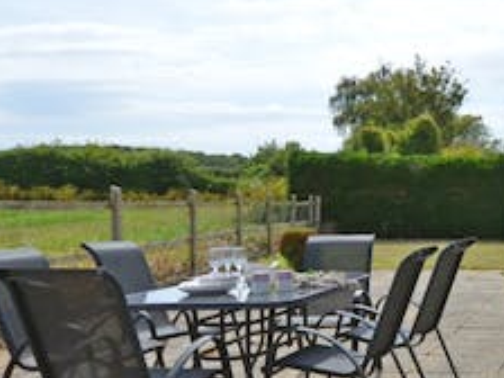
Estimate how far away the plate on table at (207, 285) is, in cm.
563.1
